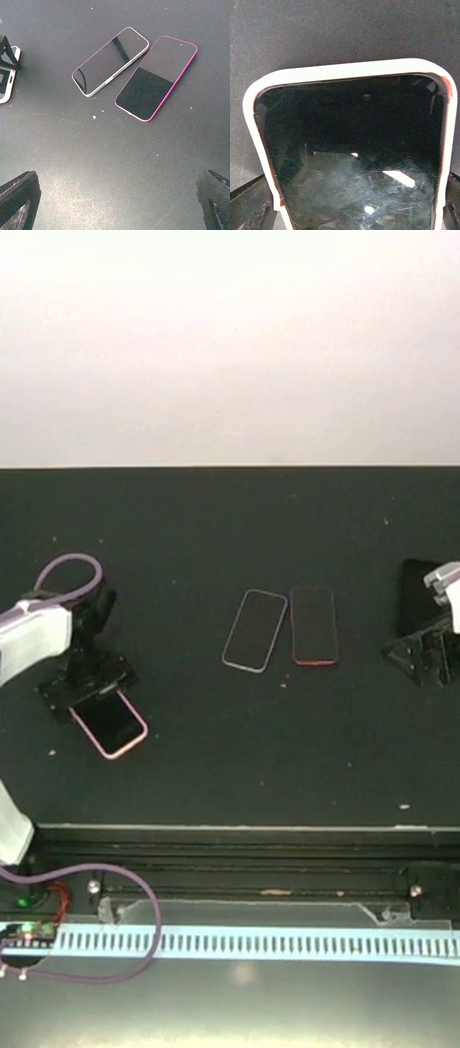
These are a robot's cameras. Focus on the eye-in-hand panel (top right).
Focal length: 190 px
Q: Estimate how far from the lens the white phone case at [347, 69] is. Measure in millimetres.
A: 69 millimetres
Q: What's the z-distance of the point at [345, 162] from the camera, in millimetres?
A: 80 millimetres
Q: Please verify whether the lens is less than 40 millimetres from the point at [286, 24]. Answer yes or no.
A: no
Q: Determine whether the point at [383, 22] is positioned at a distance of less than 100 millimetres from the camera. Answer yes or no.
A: yes
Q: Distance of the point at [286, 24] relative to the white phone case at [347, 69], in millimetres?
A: 27 millimetres
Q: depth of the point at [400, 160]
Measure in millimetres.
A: 77 millimetres
